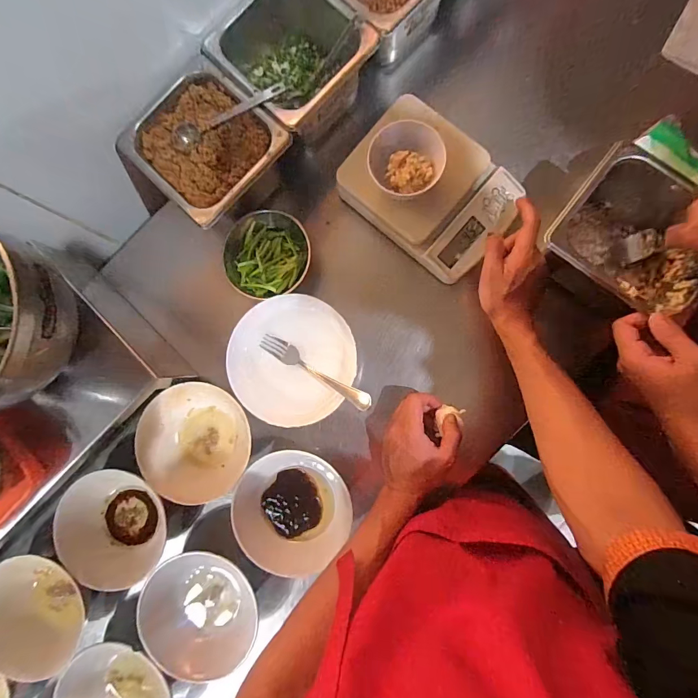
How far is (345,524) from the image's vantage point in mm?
508

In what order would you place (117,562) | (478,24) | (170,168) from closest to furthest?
(170,168) → (117,562) → (478,24)

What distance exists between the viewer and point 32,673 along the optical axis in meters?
0.546

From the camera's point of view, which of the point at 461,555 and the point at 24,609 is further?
the point at 24,609

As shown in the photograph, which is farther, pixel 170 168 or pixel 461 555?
pixel 170 168

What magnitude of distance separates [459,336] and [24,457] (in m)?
0.550

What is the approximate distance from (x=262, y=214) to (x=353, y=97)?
0.207 meters

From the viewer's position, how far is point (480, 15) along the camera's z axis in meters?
0.574

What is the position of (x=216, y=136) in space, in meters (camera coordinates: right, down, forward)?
(-0.169, -0.271, 0.483)

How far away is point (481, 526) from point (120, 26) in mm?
685

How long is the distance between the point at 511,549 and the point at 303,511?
0.855 ft

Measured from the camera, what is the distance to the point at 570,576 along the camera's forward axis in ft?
1.117

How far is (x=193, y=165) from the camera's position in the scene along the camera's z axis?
479 millimetres

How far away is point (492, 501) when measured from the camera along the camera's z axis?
0.449m

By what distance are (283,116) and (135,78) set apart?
20.0 centimetres

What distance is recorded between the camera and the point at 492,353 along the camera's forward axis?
50.7 cm

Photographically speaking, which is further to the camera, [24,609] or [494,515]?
[24,609]

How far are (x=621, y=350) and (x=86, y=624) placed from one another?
2.513 feet

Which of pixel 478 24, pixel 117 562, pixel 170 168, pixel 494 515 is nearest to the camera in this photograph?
pixel 494 515

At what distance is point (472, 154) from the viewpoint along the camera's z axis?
1.611 ft

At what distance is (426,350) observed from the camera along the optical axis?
53.3 cm

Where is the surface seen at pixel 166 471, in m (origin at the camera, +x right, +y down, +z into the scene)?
(-0.248, 0.167, 0.513)

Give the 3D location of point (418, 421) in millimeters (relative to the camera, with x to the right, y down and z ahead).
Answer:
(87, 90, 472)
